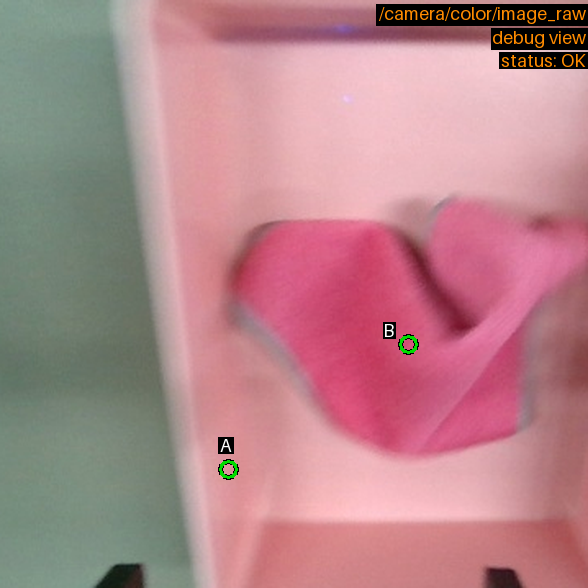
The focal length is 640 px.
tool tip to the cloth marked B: 0.203 m
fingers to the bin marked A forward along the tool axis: 0.193 m
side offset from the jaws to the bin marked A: 0.063 m to the left
